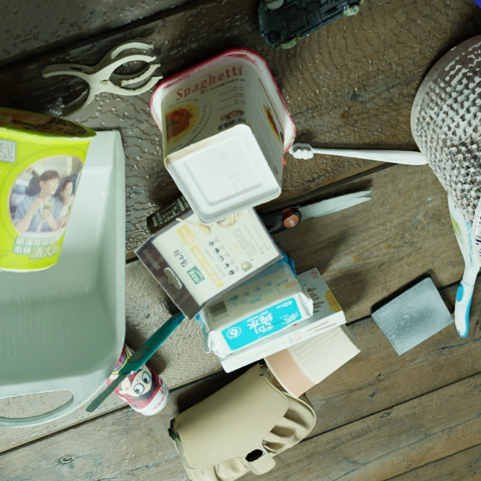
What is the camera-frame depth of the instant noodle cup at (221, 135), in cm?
54.0
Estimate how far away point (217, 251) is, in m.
0.623
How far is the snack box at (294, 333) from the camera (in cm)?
75.1
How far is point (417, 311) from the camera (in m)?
0.870
